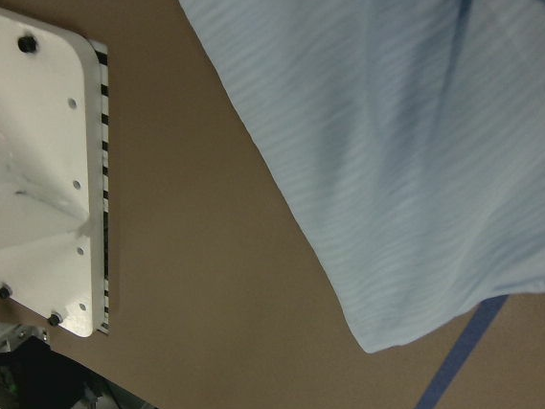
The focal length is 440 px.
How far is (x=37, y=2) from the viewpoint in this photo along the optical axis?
29.2cm

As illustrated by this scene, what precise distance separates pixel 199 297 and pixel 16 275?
0.680ft

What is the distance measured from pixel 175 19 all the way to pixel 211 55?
0.100 ft

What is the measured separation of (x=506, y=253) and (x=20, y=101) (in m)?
0.334

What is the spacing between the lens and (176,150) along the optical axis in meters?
0.296

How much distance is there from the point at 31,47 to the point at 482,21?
269 mm

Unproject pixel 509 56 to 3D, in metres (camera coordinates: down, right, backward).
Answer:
(-0.066, 0.106, -0.198)

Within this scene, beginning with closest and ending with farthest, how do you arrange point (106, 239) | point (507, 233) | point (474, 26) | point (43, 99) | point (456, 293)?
point (474, 26) < point (507, 233) < point (456, 293) < point (43, 99) < point (106, 239)

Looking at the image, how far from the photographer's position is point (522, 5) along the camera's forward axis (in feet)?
0.621

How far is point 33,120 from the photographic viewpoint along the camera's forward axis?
1.072 ft

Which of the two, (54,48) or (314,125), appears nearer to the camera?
(314,125)

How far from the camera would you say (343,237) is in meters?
0.264

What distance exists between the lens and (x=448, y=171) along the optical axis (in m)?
0.223

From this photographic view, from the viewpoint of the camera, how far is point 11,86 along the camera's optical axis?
0.319 meters

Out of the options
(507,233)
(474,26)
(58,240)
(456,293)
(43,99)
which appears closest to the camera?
(474,26)

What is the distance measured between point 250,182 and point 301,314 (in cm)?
10.3

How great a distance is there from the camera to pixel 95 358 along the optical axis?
1.486ft

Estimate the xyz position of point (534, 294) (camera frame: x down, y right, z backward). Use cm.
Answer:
(4.9, 14.2, -23.9)

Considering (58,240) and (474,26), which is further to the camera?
(58,240)

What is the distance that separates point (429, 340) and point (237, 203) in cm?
15.1

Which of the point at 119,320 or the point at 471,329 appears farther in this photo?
the point at 119,320

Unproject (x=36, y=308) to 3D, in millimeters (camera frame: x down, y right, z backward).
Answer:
(105, -237, -443)

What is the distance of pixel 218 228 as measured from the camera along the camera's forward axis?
12.21 inches
